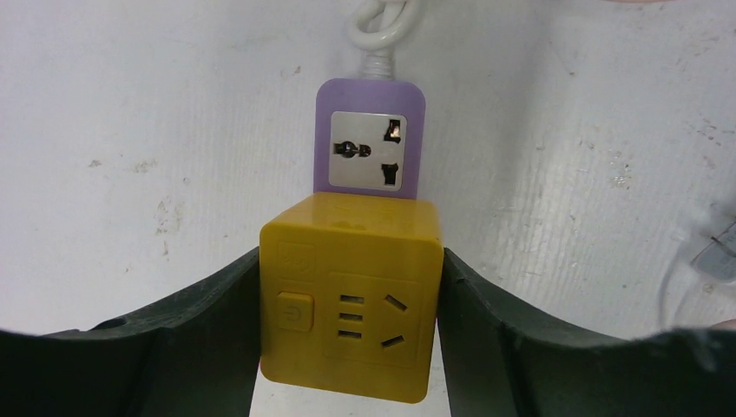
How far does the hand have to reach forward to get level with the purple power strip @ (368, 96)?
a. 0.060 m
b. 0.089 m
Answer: a
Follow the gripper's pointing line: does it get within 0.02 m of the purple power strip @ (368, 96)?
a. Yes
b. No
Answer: b
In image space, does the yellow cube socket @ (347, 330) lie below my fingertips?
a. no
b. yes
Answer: b
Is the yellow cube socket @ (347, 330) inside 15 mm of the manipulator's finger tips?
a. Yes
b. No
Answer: b
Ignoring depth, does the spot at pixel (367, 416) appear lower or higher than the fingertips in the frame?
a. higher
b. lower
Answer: b
